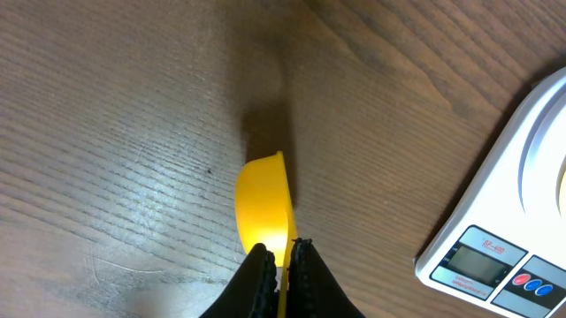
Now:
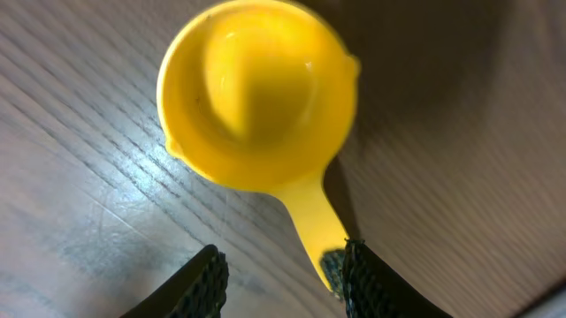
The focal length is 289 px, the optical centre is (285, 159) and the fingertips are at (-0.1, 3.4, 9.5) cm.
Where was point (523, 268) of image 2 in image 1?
[414, 206]
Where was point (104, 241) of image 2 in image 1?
[102, 281]
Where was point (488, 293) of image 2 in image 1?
[398, 233]
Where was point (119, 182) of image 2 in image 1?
[98, 237]
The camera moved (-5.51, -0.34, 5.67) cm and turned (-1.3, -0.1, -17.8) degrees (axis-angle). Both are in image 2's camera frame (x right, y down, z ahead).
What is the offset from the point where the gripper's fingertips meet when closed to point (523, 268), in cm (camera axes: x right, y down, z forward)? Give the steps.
In image 1: (414, 206)
Lens distortion: small
With the camera's turn undone = (414, 206) rotated by (1.3, 0.1, 17.8) degrees = (395, 236)
Shift in x = 395 - 523 = -128 px
Pixels from centre = 395 - 285 = 110 px
Depth = (focal length * move right - pixels from centre * move ahead) / shift = (289 * (-5.51) - 110 * 5.67) / (-128) = (-1592.39 - 623.7) / (-128) = -2216.09 / (-128) = 17.3 cm
Right of the camera ~ 14.5 cm
Down from the camera ~ 6.6 cm
Offset = (right, down, depth) - fingertips = (14.5, 6.6, 17.3) - (-0.1, 3.4, 9.5) = (14.6, 3.2, 7.8) cm
Would the fingertips close on that exact spot? no
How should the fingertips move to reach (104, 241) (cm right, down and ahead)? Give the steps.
In image 1: (102, 281)
Lens distortion: small
With the camera's turn undone = (102, 281) rotated by (1.3, 0.1, 17.8) degrees = (77, 212)
Shift in y = 212 - 241 = -29 px
Pixels from centre = 212 - 159 = 53 px
Depth = (focal length * move down - pixels from centre * move ahead) / shift = (289 * (-0.34) - 53 * 5.67) / (-29) = (-98.26 - 300.51) / (-29) = -398.77 / (-29) = 13.8 cm
Right of the camera = (x - centre x) * depth / focal length = (104 - 285) * 13.8 / 289 = -8.6 cm
Down from the camera = (y - centre y) * depth / focal length = (241 - 159) * 13.8 / 289 = 3.9 cm
Offset = (right, down, depth) - fingertips = (-8.6, 3.9, 13.8) - (-0.1, 3.4, 9.5) = (-8.5, 0.5, 4.3) cm
Would the fingertips close on that exact spot? no
